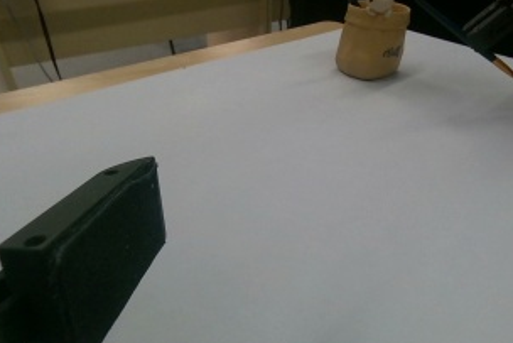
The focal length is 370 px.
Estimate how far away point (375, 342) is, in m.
0.17
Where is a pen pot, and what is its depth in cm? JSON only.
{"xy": [372, 44], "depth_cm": 41.3}
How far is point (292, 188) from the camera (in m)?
0.26
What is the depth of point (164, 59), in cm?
50.9
